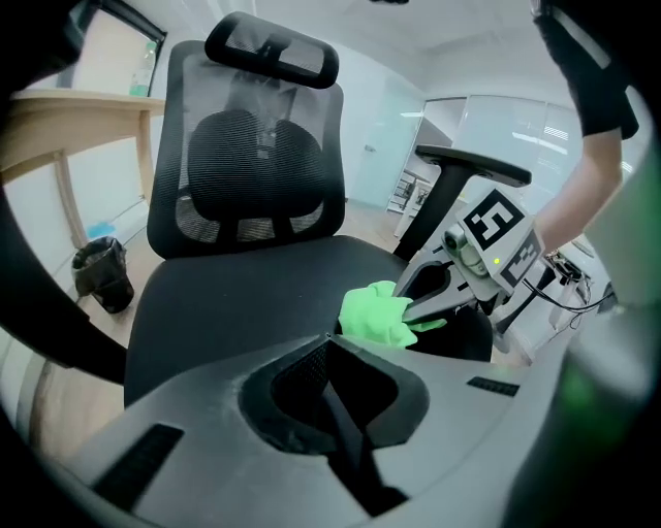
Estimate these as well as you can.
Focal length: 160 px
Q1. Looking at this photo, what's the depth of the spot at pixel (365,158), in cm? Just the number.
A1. 231.5

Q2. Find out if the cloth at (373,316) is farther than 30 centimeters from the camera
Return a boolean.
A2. false

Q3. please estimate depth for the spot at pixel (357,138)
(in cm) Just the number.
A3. 210.5

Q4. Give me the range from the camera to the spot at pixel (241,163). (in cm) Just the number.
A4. 25.2

